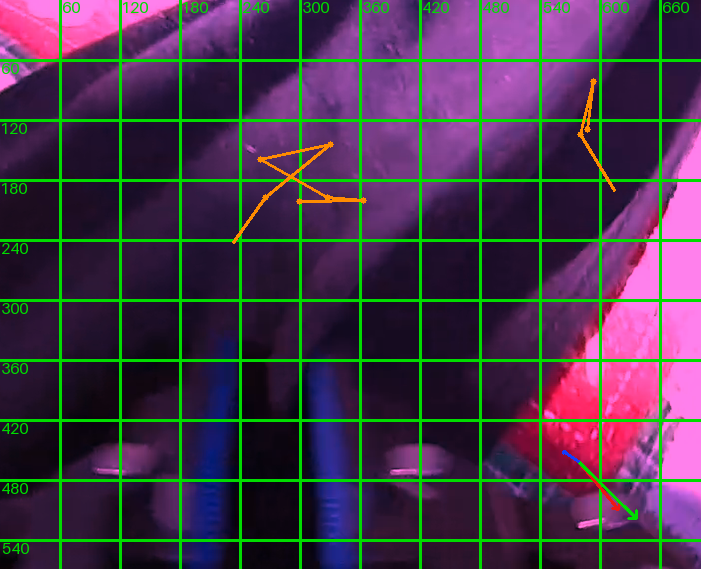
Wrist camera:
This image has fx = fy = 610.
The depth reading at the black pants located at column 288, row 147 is 15.3 centimeters.
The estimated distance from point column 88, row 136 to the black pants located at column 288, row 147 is 5.1 centimeters.
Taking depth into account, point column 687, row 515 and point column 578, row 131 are 12.0 centimeters apart.
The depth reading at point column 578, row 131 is 18.0 centimeters.
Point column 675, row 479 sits 14.2 centimeters from the camera.
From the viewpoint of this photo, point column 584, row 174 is 17.3 centimeters away.
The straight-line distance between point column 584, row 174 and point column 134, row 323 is 13.3 centimeters.
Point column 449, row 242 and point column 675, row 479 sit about 9.1 centimeters from each other.
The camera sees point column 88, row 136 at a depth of 13.4 centimeters.
